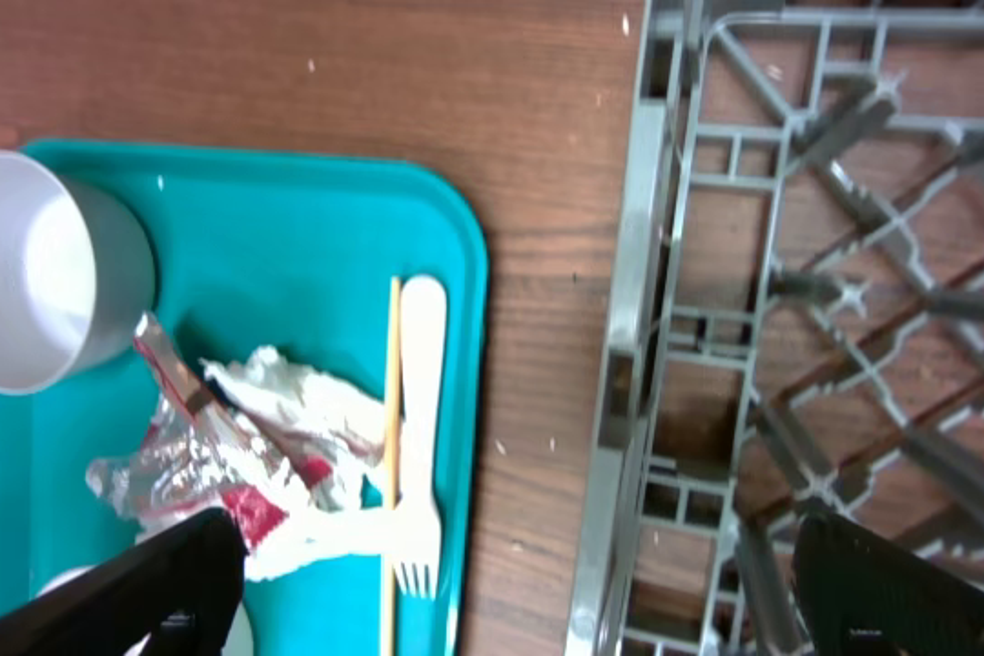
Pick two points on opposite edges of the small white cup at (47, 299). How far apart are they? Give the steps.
Real span ≈ 11.5 cm
Edges: (47, 168), (47, 387)
Span in the image = 387 − 168 = 219 px
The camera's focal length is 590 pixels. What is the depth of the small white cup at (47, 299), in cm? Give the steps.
Distance = focal length × real span / span in the image = 590 × 11.5 / 219 = 31.0 cm
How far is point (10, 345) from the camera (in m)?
0.32
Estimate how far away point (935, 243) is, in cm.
22.7
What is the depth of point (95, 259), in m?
0.27
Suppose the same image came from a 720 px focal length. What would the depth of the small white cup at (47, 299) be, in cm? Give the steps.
Distance = focal length × real span / span in the image = 720 × 11.5 / 219 = 37.8 cm
